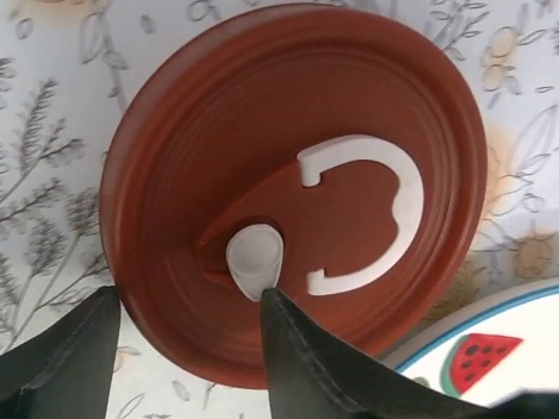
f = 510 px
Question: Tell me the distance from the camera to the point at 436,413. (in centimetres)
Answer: Around 6.5 cm

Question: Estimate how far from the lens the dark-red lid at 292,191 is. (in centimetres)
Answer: Around 14.4 cm

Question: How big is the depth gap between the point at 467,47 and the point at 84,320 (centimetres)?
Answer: Around 6.2 cm

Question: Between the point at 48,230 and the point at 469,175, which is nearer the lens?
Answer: The point at 48,230

